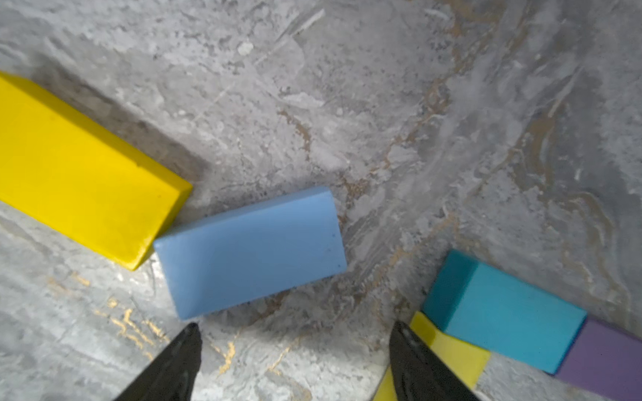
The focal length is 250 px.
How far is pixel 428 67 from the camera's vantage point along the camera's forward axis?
0.101 metres

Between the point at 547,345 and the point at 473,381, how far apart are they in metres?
0.035

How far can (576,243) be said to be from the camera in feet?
0.426

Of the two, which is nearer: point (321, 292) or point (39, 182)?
point (39, 182)

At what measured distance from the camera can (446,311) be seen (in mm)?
104

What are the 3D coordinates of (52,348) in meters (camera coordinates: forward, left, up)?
(0.085, 0.101, -0.052)

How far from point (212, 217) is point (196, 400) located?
7.5cm

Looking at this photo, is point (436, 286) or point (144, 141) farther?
point (436, 286)

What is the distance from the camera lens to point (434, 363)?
0.076 meters

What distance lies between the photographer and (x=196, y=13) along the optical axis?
8.0 cm

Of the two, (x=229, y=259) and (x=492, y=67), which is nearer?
(x=229, y=259)

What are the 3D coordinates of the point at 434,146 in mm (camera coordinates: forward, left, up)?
(107, -46, 21)

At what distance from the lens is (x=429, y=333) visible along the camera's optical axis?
10.5 cm

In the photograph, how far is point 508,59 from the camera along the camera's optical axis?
10.9 centimetres

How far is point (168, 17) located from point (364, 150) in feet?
0.265

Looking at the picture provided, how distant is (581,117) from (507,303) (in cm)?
8.6

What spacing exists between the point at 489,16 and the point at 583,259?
0.115 meters

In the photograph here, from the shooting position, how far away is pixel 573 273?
0.133m

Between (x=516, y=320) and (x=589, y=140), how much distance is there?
3.33 inches

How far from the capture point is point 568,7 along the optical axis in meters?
0.111

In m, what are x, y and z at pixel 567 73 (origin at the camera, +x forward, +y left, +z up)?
(0.116, -0.106, 0.051)
